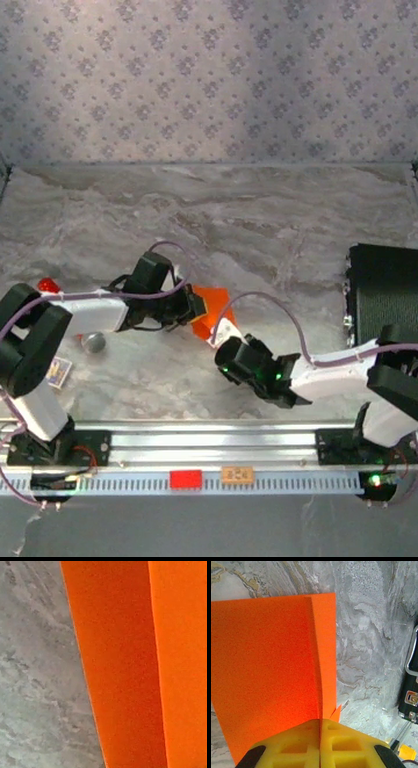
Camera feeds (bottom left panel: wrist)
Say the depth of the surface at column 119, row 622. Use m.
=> 0.115 metres
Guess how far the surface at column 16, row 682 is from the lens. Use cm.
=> 11.3 centimetres
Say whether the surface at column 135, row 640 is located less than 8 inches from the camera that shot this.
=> yes
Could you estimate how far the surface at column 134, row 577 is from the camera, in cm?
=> 11.7 centimetres
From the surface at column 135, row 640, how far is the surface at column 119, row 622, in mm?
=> 8 millimetres
